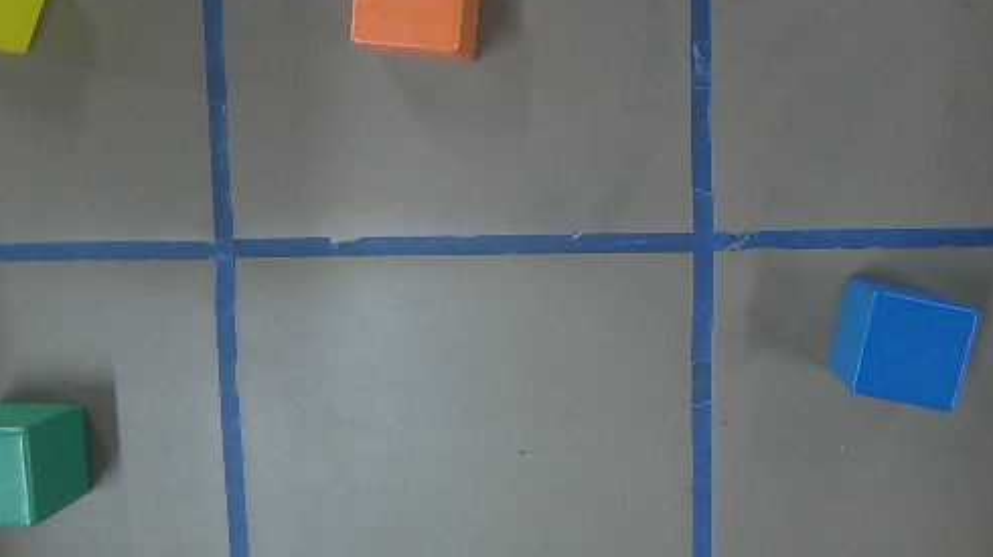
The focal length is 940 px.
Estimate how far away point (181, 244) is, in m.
0.49
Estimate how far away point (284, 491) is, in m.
0.50
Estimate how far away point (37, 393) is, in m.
0.50
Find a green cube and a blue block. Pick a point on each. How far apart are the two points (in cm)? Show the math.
Green cube: at (11, 468), depth ≈ 44.9 cm
Blue block: at (902, 343), depth ≈ 42.7 cm
Offset in the image plane ≈ 42.3 cm
Depth offset = 44.9 - 42.7 = 2.2 cm
Total distance = √(offset in the image plane² + depth offset²) = √(42.3² + 2.2²) = 42.4 cm
